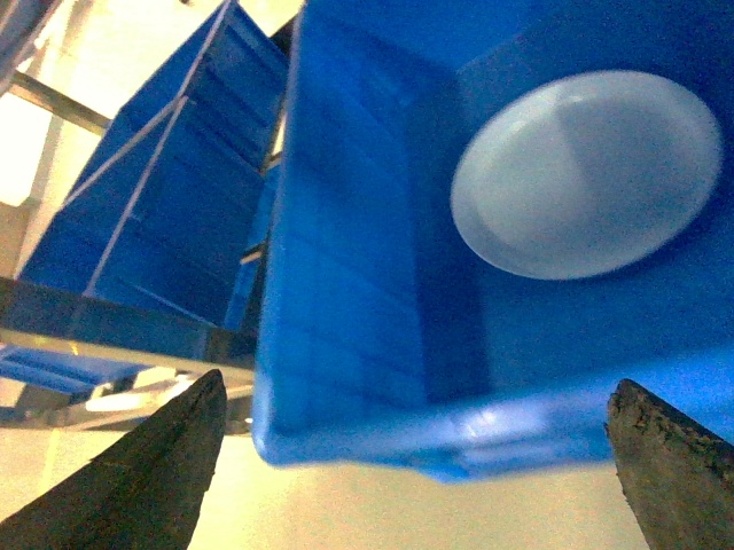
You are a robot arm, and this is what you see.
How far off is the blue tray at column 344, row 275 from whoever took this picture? 33.1cm
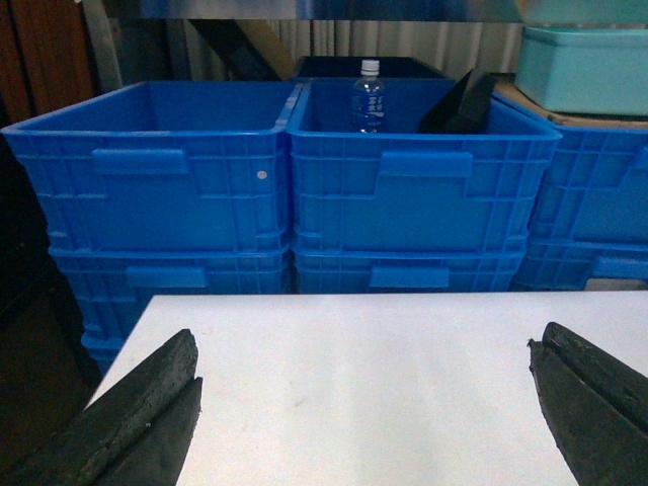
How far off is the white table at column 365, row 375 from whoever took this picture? 41.8cm
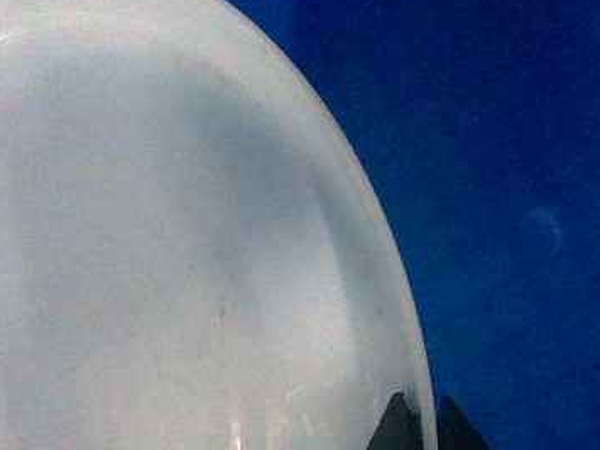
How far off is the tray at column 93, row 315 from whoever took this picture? 13.3cm
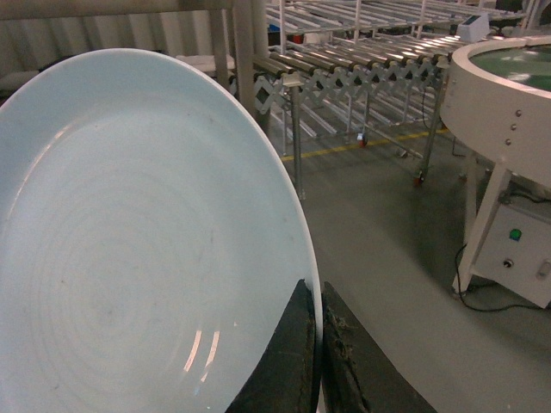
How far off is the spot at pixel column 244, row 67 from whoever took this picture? 85.4cm
